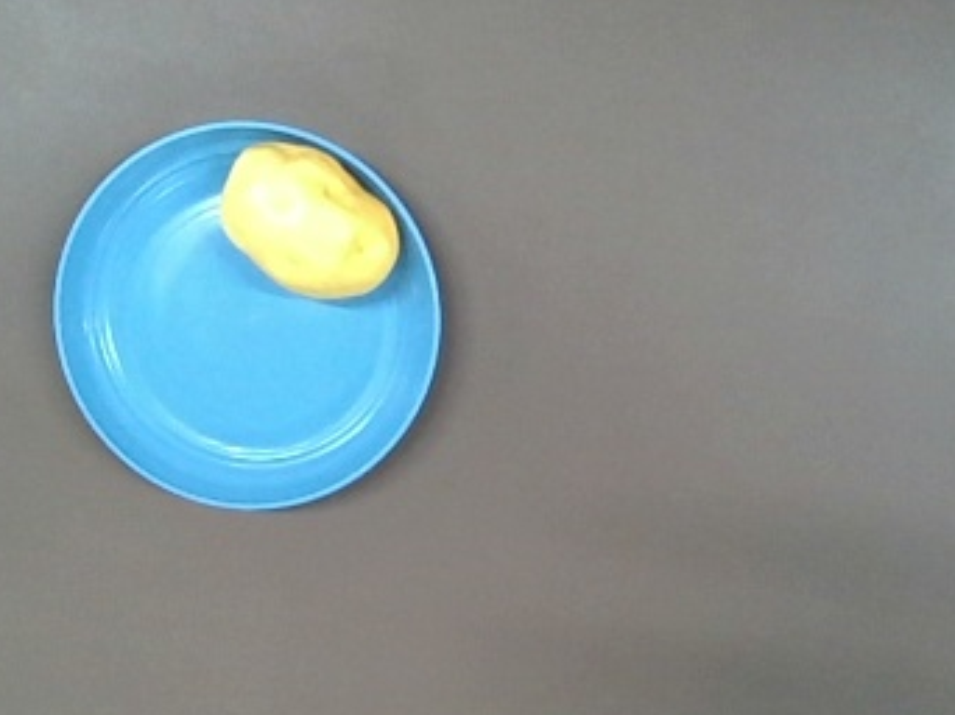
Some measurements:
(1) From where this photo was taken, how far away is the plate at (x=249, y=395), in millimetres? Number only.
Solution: 575
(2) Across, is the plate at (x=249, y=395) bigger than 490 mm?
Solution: Nope
